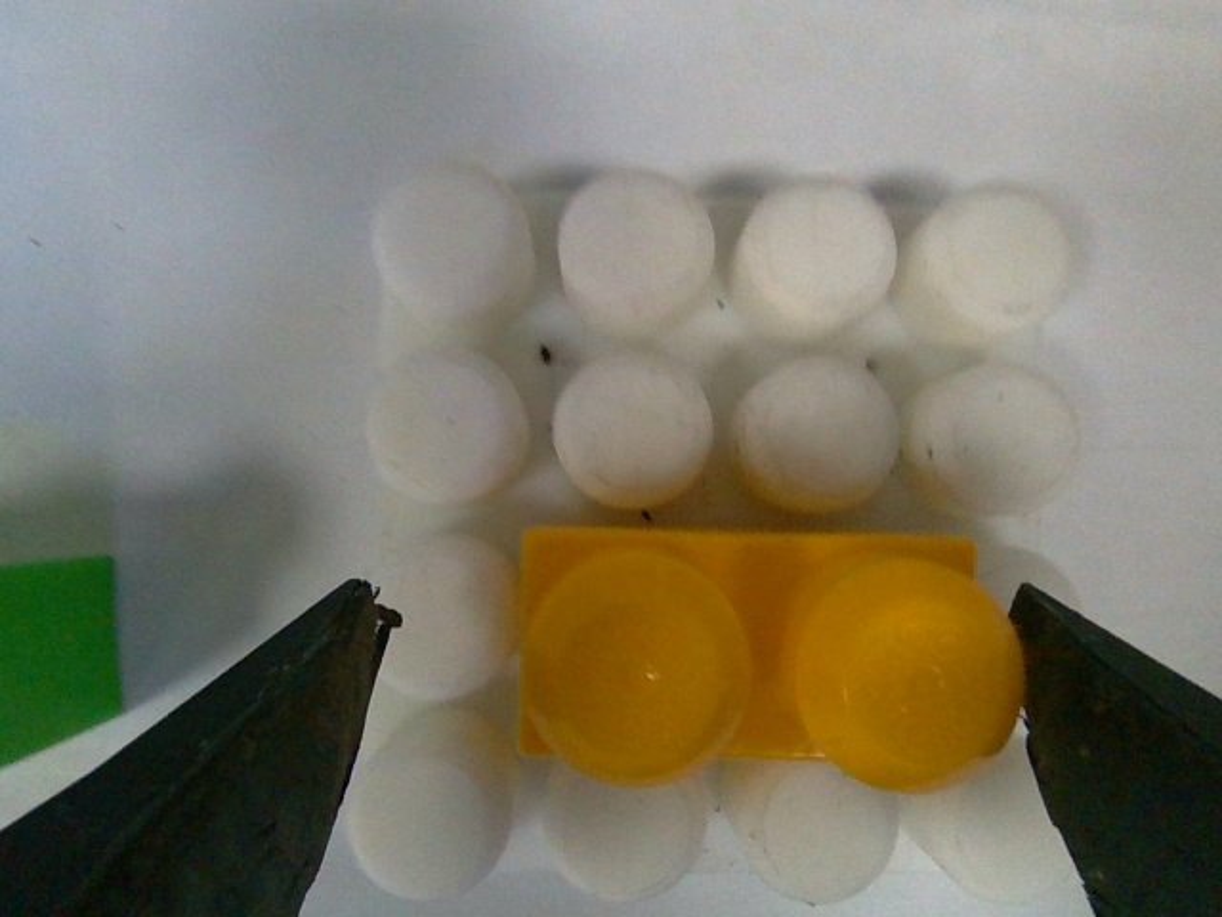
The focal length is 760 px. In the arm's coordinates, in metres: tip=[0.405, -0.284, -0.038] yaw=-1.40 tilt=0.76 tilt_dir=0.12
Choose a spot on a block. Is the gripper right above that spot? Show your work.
Block: at (764, 660)
Where the gripper would land: (686, 607)
Gap right in the picture ~ 0.010 m
Gap up in the picture ~ -0.007 m
Picture right, in the arm's axes = (cos(yaw), sin(yaw)) = (cos(-1.40), sin(-1.40)) = (0.170, -0.985)
Picture up, in the arm's axes = (-sin(yaw), cos(yaw)) = (0.985, 0.170)
Move = gap right * picture right + gap up * picture up = 0.010 * (0.170, -0.985) + (-0.007) * (0.985, 0.170) = (-0.005, -0.011) m
Target = tip + move = (0.405, -0.284) + (-0.005, -0.011) = (0.400, -0.295) m
Distance to move = sqrt((-0.005)**2 + (-0.011)**2) = 0.012 m
Lined up (within 0.02 m)? 0.012 < 0.02, so yes
